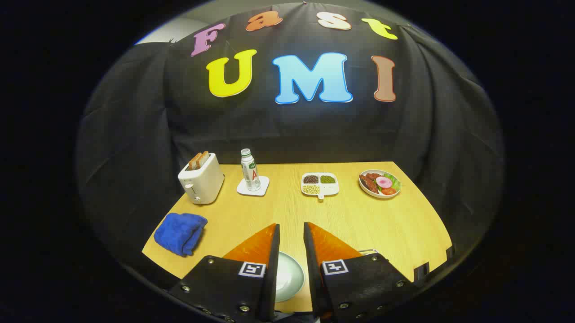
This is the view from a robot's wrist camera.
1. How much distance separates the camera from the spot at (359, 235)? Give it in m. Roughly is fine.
0.30 metres
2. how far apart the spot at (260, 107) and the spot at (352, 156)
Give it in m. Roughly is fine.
0.44 metres
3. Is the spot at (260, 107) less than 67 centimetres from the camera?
Yes
